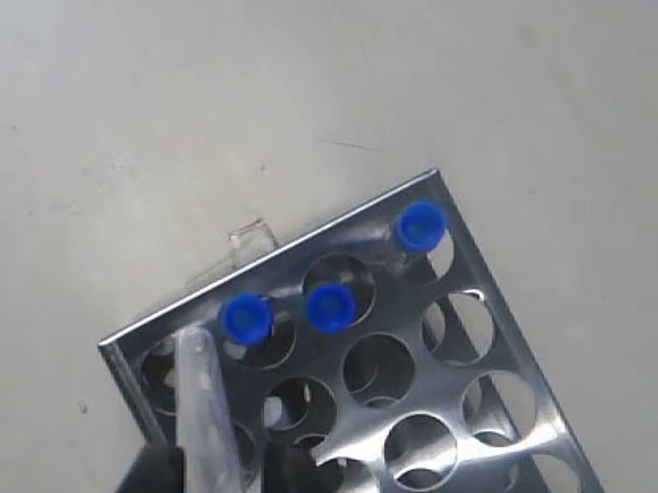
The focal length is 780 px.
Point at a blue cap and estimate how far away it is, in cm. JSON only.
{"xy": [418, 229], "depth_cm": 19.0}
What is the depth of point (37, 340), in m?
0.296
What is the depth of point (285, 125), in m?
0.310
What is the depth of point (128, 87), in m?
0.304
